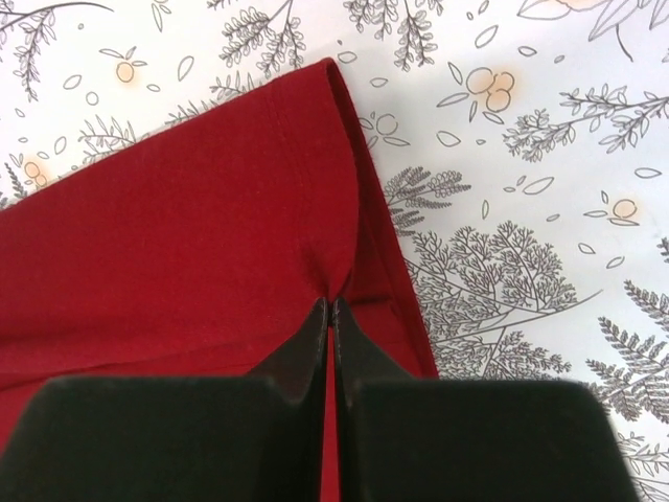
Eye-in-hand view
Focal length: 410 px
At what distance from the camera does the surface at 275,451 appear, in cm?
The camera is 4.3 cm from the surface at 275,451.
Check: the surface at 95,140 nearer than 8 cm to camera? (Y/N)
N.
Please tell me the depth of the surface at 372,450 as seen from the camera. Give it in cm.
Approximately 3.1 cm.
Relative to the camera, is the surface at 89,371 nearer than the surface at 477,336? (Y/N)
N.
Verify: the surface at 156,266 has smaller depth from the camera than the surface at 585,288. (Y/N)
N.
